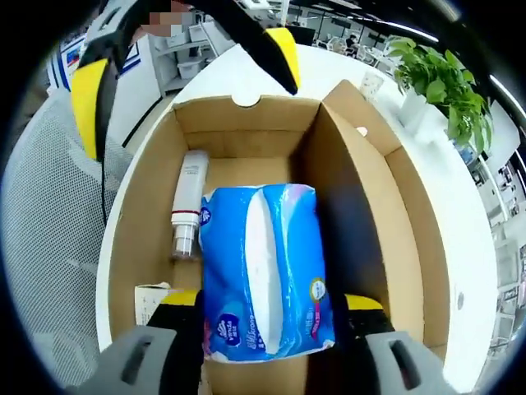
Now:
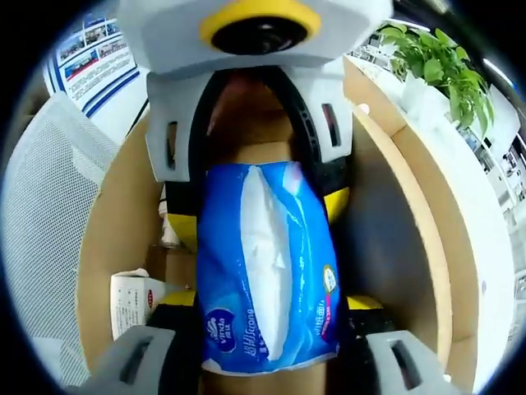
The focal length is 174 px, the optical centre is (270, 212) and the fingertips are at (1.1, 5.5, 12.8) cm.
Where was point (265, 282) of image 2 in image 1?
[265, 292]
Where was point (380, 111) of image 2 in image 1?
[377, 133]
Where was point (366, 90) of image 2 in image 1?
[365, 113]
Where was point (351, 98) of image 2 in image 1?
[350, 121]
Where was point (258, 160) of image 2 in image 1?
[260, 183]
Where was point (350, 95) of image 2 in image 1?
[349, 119]
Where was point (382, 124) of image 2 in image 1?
[377, 145]
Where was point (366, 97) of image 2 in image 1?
[365, 120]
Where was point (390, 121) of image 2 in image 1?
[385, 142]
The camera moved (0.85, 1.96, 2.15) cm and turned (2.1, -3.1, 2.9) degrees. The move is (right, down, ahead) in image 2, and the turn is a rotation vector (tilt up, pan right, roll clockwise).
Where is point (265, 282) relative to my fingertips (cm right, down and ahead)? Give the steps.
Match in image 1: (265, 292)
Lens distortion: small
Corrected for the turn = (265, 292) rotated by (-2.1, 3.1, -2.9) degrees = (279, 300)
Disparity in y = 300 − 282 = 18 px
Pixels from centre = 300 − 212 = 88 px
Depth = (focal length × move down − pixels from centre × move ahead) / disparity = (174 × 1.96 − 88 × 2.15) / 18 = (341.04 − 189.2) / 18 = 151.84 / 18 = 8.4 cm
Right of the camera ≈ -0.2 cm
Down from the camera ≈ 3.6 cm
From the fingertips = (right, down, depth) − fingertips = (-0.2, 3.6, 8.4) − (1.1, 5.5, 12.8) = (-1.3, -1.9, -4.4) cm
Would closing now pinch that exact spot? no
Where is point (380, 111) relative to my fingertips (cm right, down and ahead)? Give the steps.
Match in image 1: (377, 133)
Lens distortion: too large to triangulate
Depth by eye ≈ 15.7 cm
Right of the camera ≈ 13.8 cm
Down from the camera ≈ -12.5 cm
From the fingertips = (right, down, depth) − fingertips = (13.8, -12.5, 15.7) − (1.1, 5.5, 12.8) = (12.7, -18.0, 2.9) cm
Would closing now pinch that exact spot? no
